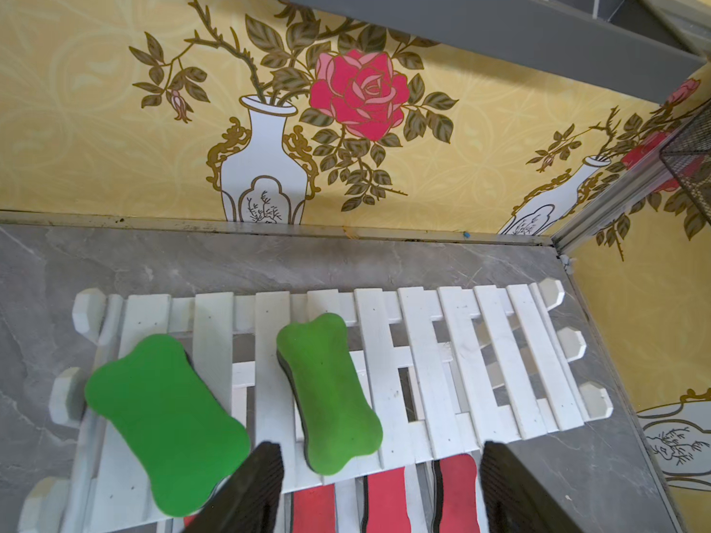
- the green eraser located at (343, 434) width estimate: 3.2 cm
- the green eraser located at (343, 434) range from camera: 15.2 cm
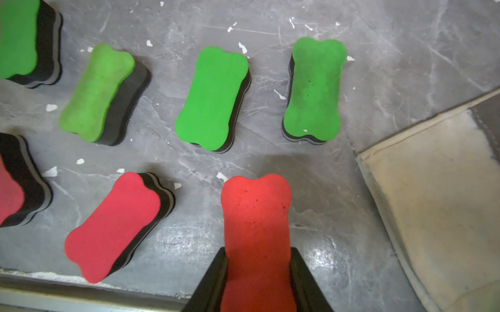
- the red eraser located at (256, 200) range from camera: 9.1 cm
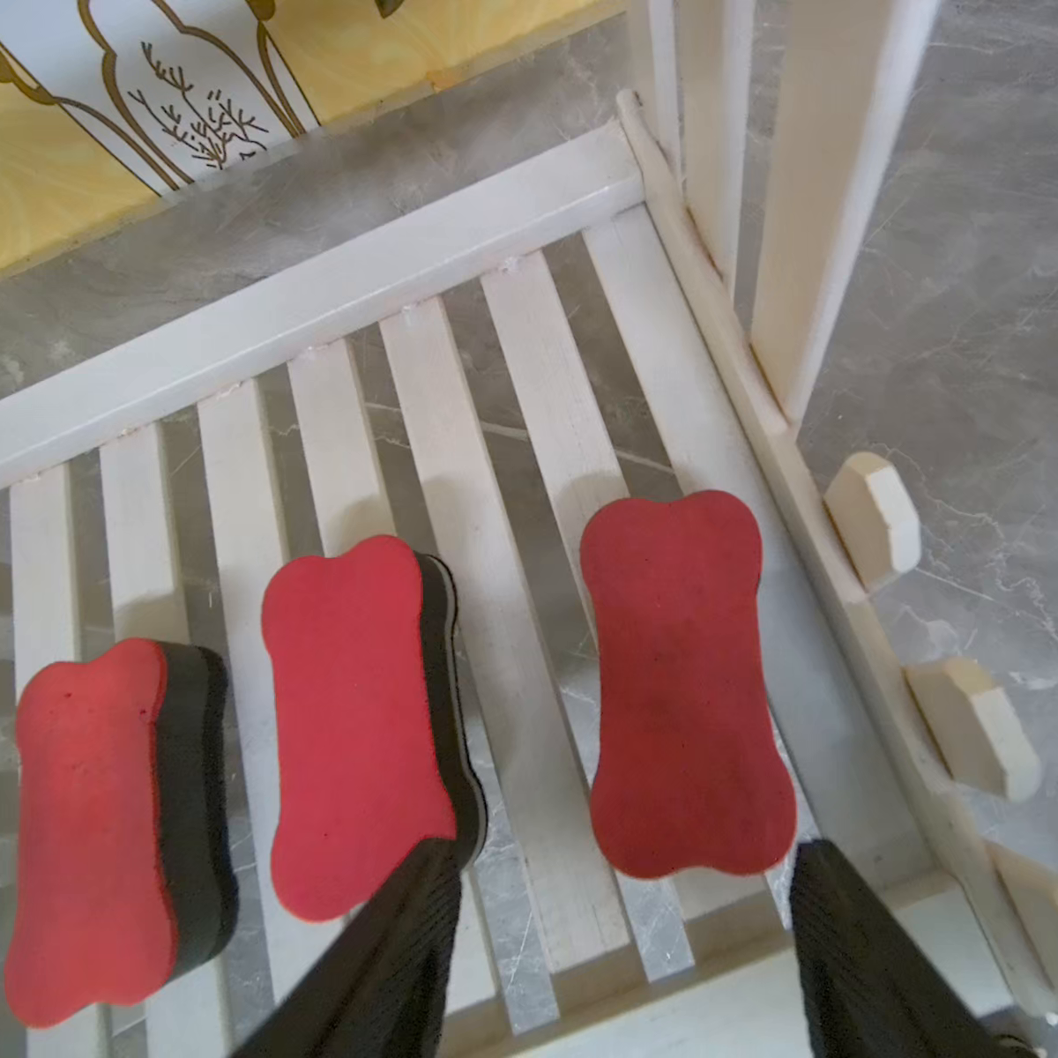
- the red eraser located at (693, 799) range from camera: 11.4 cm
